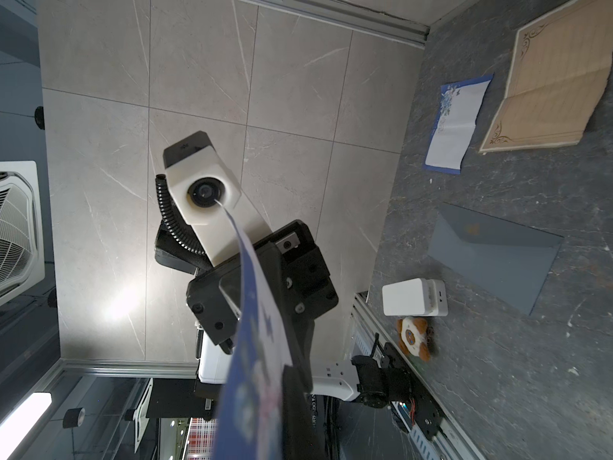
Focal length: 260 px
Input: Depth of the point at (x=423, y=361) from the viewer? Tell me briefly.
Output: Looks like 57.4 centimeters.
Input: Depth to the point at (x=424, y=329), please. Tell me briefly.
Output: The camera is 54.6 centimeters from the point at (x=424, y=329).
Input: 170 centimeters: is the point at (x=117, y=357) farther than that from the camera?
Output: Nope
Input: What's the distance to the point at (x=262, y=74) from the camera position? Tell me briefly.
Output: I'd estimate 66.7 centimeters.
Input: Seen from the camera, which is farther off, the point at (x=196, y=32) or the point at (x=493, y=358)? Tell me briefly.
Output: It would be the point at (x=196, y=32).
Input: How far does the point at (x=128, y=98) lie from the point of view of this shot? Tell me briefly.
Output: About 60.9 centimeters.
